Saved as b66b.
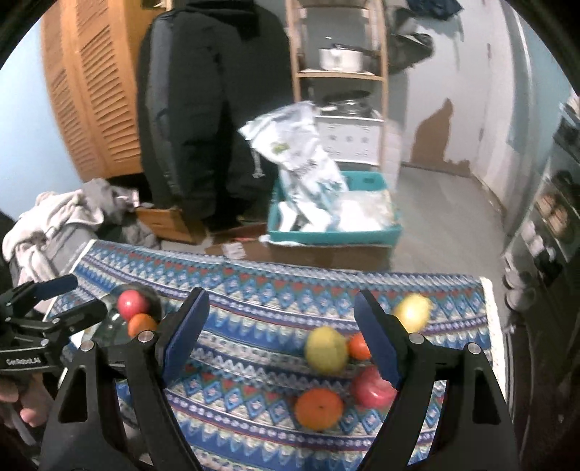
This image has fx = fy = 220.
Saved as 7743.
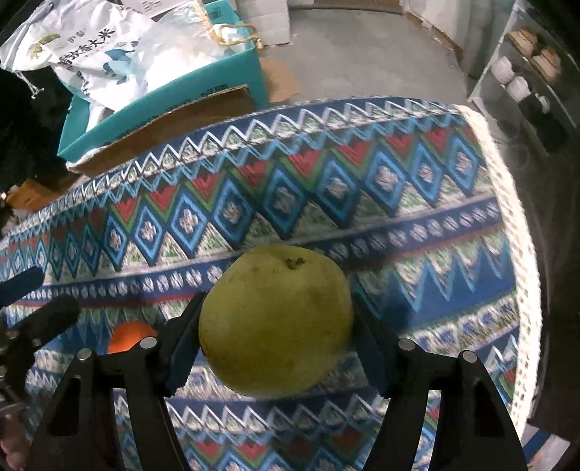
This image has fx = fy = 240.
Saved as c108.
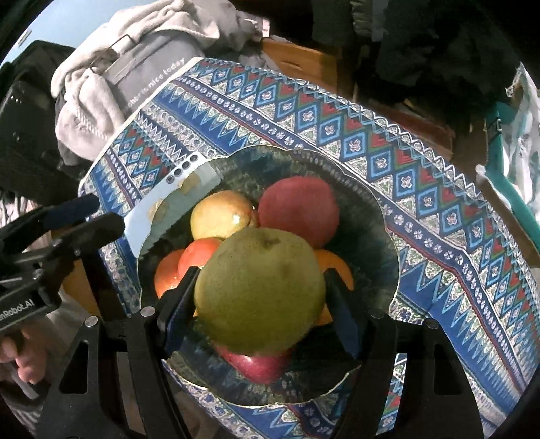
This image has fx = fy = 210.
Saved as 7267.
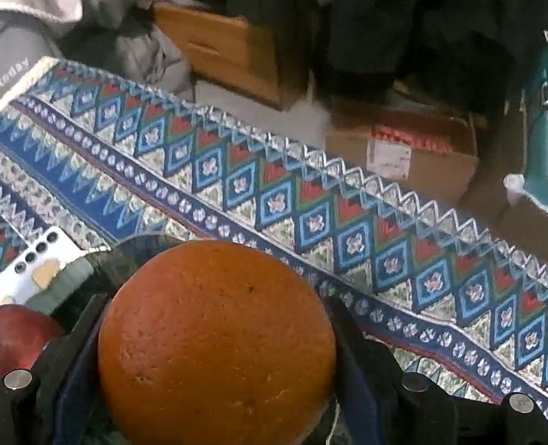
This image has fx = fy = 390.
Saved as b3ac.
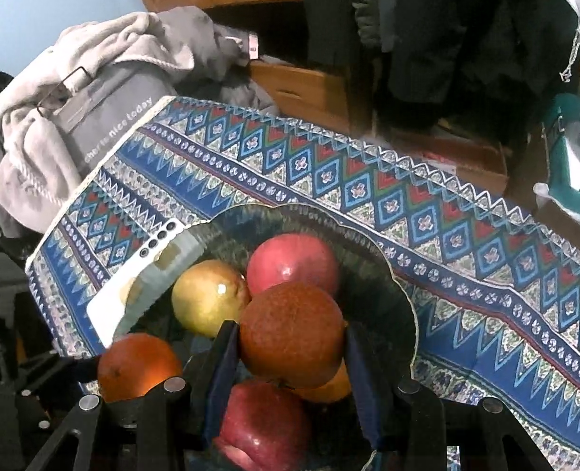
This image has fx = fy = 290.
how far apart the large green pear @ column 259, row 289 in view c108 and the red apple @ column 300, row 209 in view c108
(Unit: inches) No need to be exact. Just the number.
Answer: 3
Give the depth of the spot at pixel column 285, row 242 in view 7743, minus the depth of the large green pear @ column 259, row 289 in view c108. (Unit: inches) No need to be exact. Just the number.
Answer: 3
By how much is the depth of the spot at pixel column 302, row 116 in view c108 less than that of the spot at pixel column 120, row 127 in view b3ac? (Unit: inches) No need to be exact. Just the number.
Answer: 8
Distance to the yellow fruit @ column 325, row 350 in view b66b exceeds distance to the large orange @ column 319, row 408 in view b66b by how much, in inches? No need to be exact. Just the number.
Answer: 2
